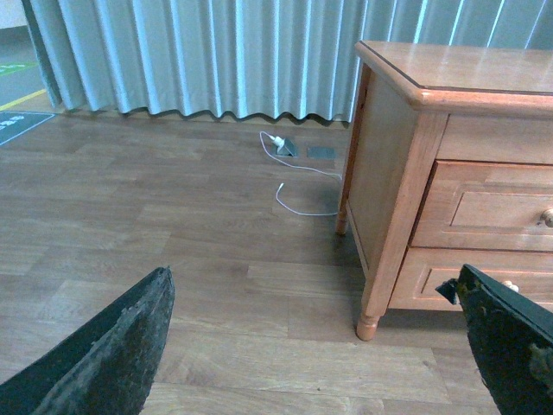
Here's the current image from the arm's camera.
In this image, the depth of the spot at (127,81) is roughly 169.4 centimeters.
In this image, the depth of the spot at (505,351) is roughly 7.9 centimeters.
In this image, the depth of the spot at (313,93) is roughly 171.4 centimeters.
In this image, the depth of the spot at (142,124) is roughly 169.2 centimeters.
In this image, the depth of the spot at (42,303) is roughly 76.4 centimeters.
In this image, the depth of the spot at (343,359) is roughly 66.7 centimeters.
